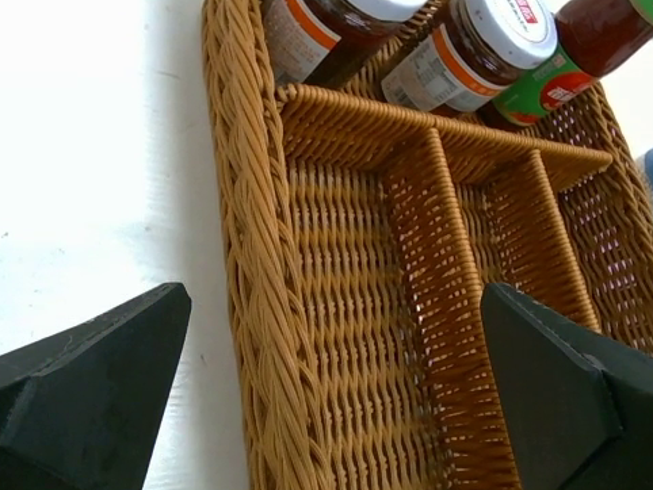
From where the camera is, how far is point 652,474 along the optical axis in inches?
2.51

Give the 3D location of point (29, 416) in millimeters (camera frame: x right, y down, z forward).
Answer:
(-44, 25, 79)

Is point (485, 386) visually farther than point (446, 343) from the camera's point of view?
No

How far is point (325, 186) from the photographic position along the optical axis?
0.292 metres

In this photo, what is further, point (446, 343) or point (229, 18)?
point (446, 343)

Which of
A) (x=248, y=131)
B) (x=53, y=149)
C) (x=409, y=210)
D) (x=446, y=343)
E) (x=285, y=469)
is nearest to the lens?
(x=285, y=469)

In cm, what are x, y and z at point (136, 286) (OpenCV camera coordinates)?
(-8.1, 1.8, 23.0)

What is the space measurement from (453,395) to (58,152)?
21.4cm

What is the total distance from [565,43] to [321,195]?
0.594ft

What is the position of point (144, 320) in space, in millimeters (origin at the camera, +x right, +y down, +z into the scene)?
(-41, 17, 121)

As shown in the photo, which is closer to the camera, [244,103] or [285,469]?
[285,469]

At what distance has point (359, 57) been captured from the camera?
259 mm

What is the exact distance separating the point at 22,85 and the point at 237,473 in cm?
19.3

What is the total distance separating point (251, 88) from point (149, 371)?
0.440 feet

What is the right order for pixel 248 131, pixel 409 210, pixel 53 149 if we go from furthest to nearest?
pixel 409 210 > pixel 53 149 > pixel 248 131

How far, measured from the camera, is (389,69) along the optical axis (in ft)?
1.098

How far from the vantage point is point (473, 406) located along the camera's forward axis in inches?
9.70

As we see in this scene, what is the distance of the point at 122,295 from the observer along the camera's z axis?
0.740ft

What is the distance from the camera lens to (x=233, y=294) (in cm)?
23.8

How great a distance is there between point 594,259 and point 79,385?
1.206 ft

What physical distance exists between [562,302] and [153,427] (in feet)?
0.800

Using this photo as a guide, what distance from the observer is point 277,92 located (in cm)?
23.2

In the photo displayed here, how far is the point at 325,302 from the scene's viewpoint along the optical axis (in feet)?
0.866
